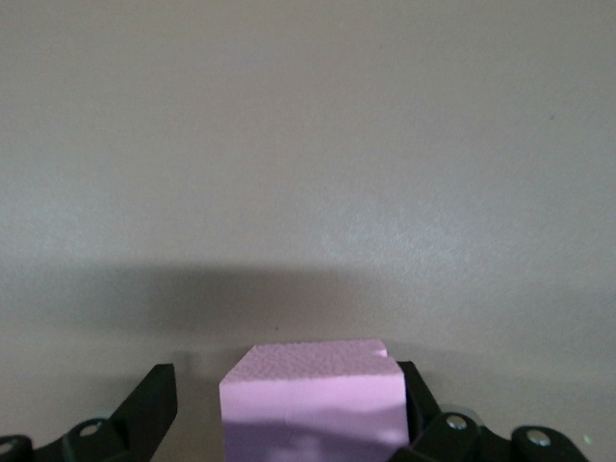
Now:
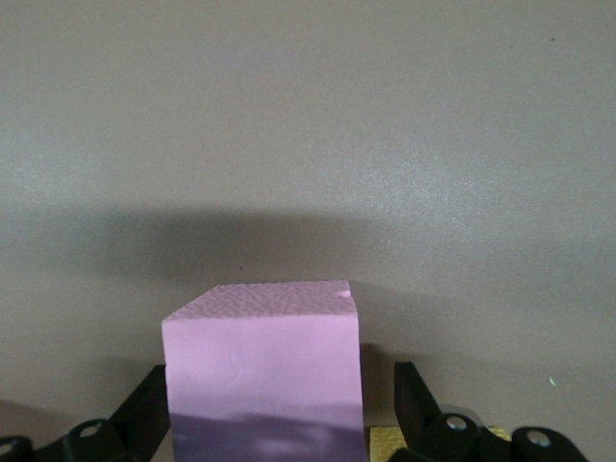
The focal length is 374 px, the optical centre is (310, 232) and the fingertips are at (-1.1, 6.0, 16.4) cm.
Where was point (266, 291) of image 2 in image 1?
[305, 351]
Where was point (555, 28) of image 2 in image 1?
[554, 108]
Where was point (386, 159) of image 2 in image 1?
[410, 224]
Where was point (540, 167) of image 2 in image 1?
[552, 229]
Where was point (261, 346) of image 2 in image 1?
[314, 407]
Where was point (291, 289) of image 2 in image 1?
[328, 349]
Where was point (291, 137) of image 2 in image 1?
[321, 204]
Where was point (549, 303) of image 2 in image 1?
[574, 358]
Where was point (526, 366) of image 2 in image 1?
[558, 422]
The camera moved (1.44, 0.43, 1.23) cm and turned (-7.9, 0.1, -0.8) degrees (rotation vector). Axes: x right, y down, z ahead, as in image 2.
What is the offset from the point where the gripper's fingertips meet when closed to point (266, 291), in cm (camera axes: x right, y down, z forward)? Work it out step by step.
In image 1: (305, 351)
Lens distortion: small
Corrected for the turn = (305, 351) rotated by (7.9, -0.1, 0.8) degrees = (303, 296)
Parallax in x = 303 - 266 = 37 px
Pixels from centre = 303 - 310 = -7 px
Depth = (focal length · move right - pixels from centre · move ahead) / parallax = (374 · 1.44 - (-7) · 1.23) / 37 = (538.56 - (-8.61)) / 37 = 547.17 / 37 = 14.8 cm
Right of the camera = (x - centre x) · depth / focal length = (266 - 310) · 14.8 / 374 = -1.7 cm
Down from the camera = (y - centre y) · depth / focal length = (291 - 232) · 14.8 / 374 = 2.3 cm
Offset = (right, down, depth) - fingertips = (-1.7, 2.3, 14.8) - (-1.1, 6.0, 16.4) = (-0.6, -3.7, -1.6) cm
Between the fingers? no
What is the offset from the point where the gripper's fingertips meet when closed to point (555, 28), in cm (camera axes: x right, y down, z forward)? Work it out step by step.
In image 1: (554, 108)
Lens distortion: small
Corrected for the turn = (554, 108) rotated by (7.9, -0.1, 0.8) degrees = (569, 52)
Parallax in y = 52 - 28 = 24 px
Pixels from centre = 52 - 232 = -180 px
Depth = (focal length · move down - pixels from centre · move ahead) / parallax = (374 · 0.43 - (-180) · 1.23) / 24 = (160.82 - (-221.4)) / 24 = 382.22 / 24 = 15.9 cm
Right of the camera ≈ 10.6 cm
Down from the camera ≈ -8.8 cm
Offset = (right, down, depth) - fingertips = (10.6, -8.8, 15.9) - (-1.1, 6.0, 16.4) = (11.7, -14.8, -0.5) cm
Between the fingers? no
